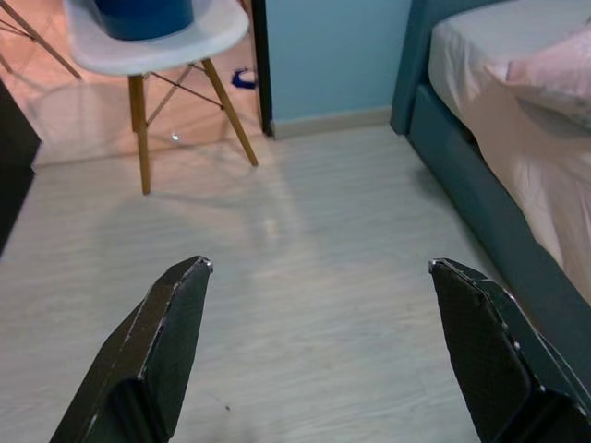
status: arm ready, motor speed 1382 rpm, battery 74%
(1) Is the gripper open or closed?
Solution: The gripper is open, with its two fingers wide apart.
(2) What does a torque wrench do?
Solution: It tightens a bolt or nut to a set torque.
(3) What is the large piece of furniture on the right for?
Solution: It is a bed, normally used for sleeping.
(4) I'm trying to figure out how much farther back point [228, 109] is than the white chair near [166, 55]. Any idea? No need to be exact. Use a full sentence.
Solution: The extra depth of point [228, 109] over the white chair near [166, 55] is 24 centimetres.
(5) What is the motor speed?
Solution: 1382 rpm.
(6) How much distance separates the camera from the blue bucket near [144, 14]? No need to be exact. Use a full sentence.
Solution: The distance between the camera and the blue bucket near [144, 14] comes out to 84 centimetres.
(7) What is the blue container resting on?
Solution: The seat of a white chair.
